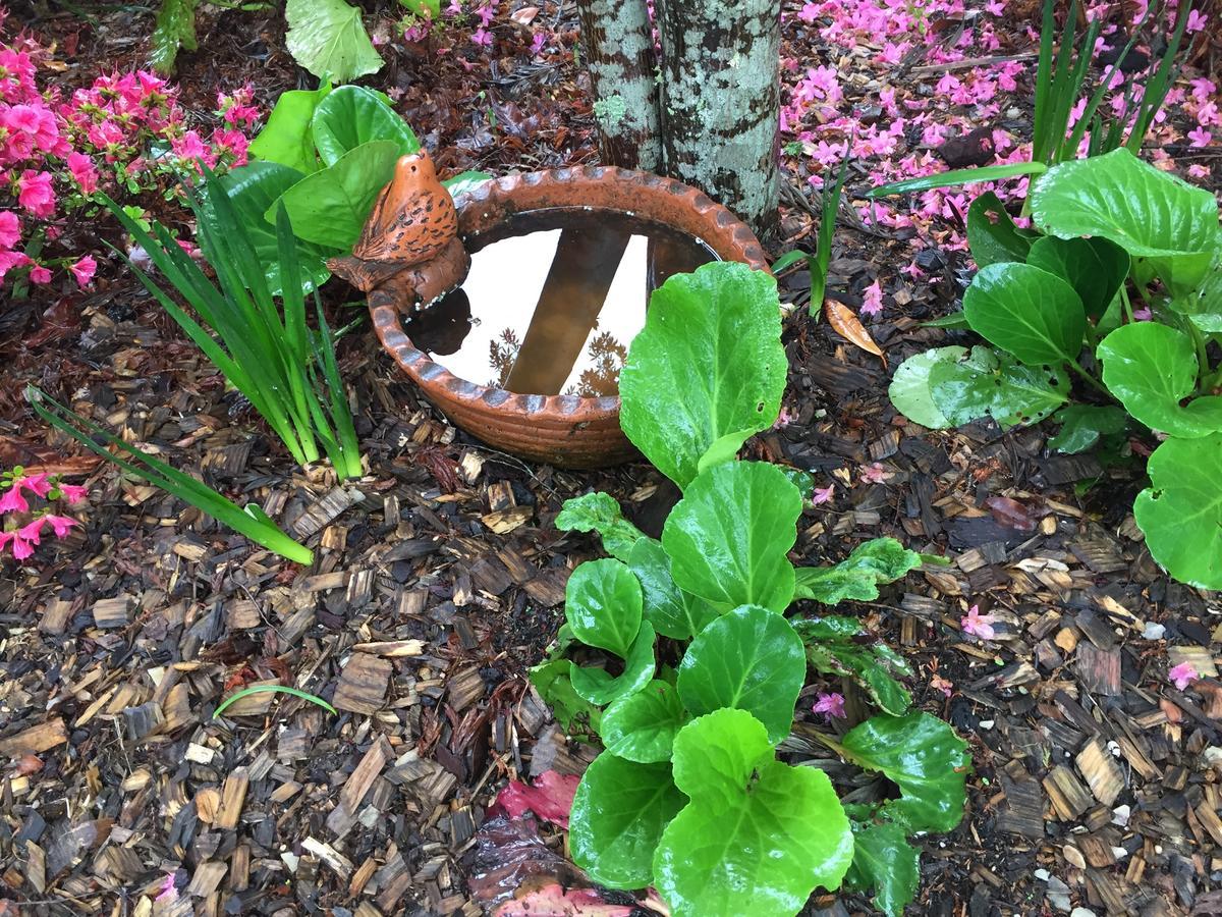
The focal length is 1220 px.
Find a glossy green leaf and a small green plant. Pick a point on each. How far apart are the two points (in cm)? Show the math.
Glossy green leaf: pixel (703, 367), depth ≈ 92.2 cm
Small green plant: pixel (256, 325), depth ≈ 96.4 cm
Difference across the image ≈ 35.3 cm
Depth difference = 96.4 − 92.2 = 4.2 cm
Straight-line distance = √(difference across the image² + depth difference²) = √(35.3² + 4.2²) = 35.5 cm
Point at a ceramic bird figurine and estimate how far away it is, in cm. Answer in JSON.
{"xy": [408, 240], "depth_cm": 105.5}
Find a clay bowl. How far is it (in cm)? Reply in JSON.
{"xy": [560, 412], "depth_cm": 96.7}
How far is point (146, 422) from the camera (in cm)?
114.7
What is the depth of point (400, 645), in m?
0.996
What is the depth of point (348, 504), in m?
1.074
